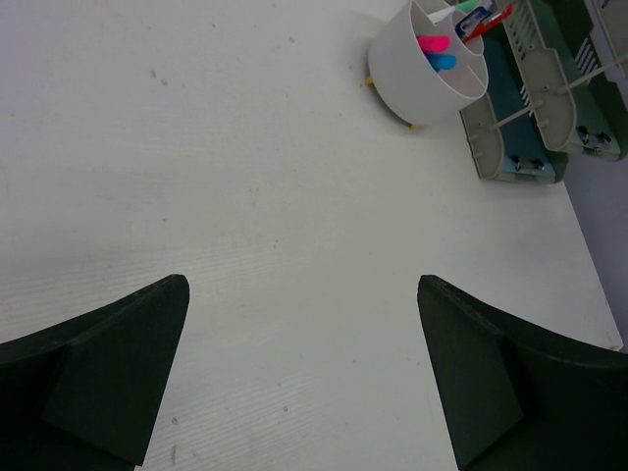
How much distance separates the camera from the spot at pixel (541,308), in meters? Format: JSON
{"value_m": 0.605}

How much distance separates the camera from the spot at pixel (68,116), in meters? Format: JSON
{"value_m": 0.292}

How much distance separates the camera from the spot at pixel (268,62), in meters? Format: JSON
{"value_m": 0.422}

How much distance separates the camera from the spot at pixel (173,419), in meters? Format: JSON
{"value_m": 0.277}

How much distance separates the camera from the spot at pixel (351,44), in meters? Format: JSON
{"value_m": 0.514}

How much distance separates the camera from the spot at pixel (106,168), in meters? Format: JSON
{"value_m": 0.298}

